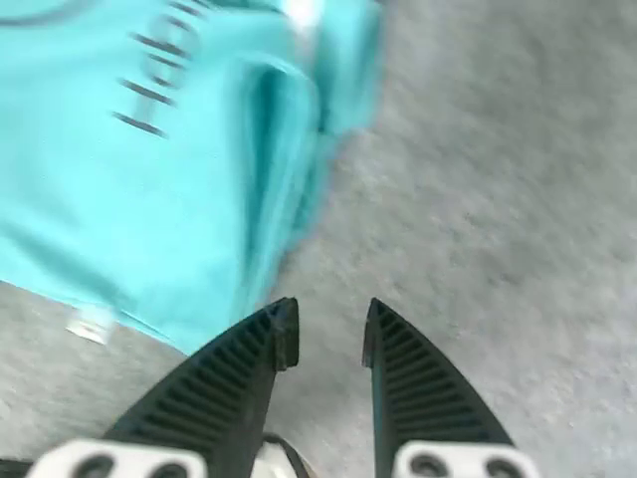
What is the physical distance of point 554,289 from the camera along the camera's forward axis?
22.9cm

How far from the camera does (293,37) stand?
185 mm

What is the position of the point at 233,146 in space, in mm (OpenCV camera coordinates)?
(-36, -39, 199)

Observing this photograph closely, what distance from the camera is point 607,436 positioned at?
0.262 meters

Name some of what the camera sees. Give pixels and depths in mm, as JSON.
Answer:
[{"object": "teal shirt", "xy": [149, 169], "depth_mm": 208}]

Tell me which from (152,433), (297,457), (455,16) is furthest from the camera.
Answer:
(297,457)

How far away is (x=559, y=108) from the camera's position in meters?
0.197

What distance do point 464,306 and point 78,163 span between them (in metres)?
0.200

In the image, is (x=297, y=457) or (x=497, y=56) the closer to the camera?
(x=497, y=56)

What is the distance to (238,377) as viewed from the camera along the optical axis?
0.100m

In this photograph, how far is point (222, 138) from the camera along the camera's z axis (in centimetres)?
19.8

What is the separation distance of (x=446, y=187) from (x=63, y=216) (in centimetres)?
18.3

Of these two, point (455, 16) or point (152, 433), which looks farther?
point (455, 16)

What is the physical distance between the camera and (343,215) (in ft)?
0.710

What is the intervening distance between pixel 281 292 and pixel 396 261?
0.061m

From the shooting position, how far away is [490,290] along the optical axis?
0.230 metres

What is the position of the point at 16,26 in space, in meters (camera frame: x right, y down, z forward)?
(-0.126, -0.088, 0.190)

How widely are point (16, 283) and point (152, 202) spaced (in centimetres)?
8.6
